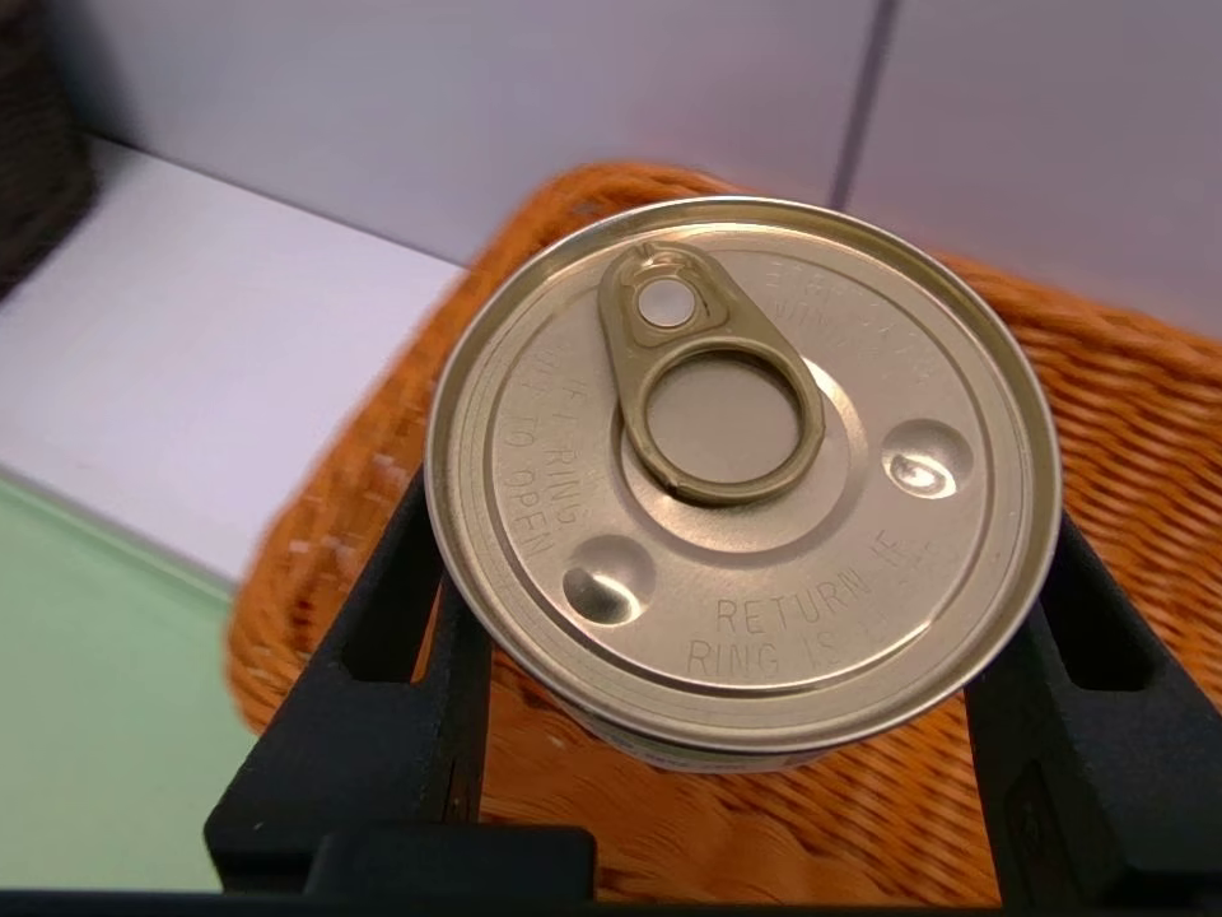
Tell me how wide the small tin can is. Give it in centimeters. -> Roughly 6.5 cm
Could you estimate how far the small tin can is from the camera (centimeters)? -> Roughly 8.6 cm
